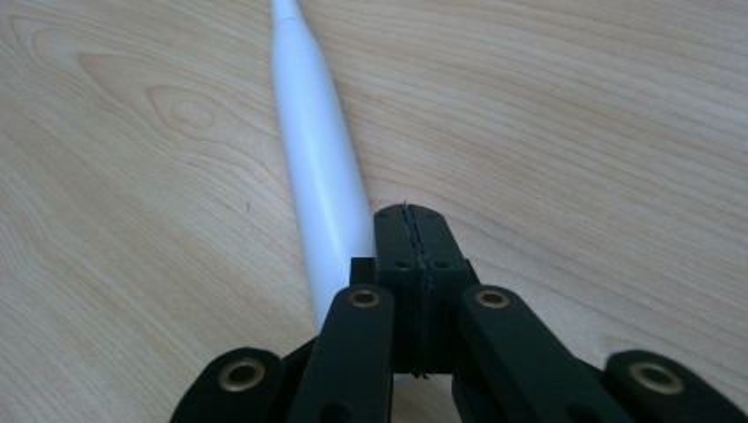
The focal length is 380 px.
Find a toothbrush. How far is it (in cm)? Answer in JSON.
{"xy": [330, 203], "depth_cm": 13.1}
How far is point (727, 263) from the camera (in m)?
0.118
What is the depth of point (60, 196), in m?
0.166
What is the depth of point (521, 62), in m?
0.160
